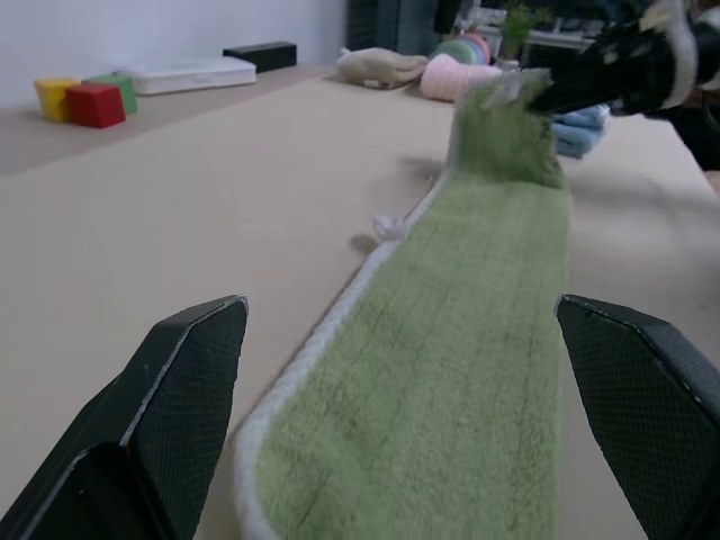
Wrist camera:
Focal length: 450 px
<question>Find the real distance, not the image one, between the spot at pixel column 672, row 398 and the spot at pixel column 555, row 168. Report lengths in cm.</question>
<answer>Looks like 37.6cm.</answer>
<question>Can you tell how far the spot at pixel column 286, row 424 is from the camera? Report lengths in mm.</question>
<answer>172mm or so.</answer>
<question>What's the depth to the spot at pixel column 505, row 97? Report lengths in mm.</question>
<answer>The spot at pixel column 505, row 97 sits about 393mm away.</answer>
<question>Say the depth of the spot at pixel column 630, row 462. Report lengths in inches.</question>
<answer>Around 2.9in.</answer>
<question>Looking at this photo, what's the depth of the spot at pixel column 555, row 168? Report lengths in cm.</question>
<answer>Roughly 39.9cm from the viewpoint.</answer>
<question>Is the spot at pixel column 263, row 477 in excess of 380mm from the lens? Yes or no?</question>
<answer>no</answer>
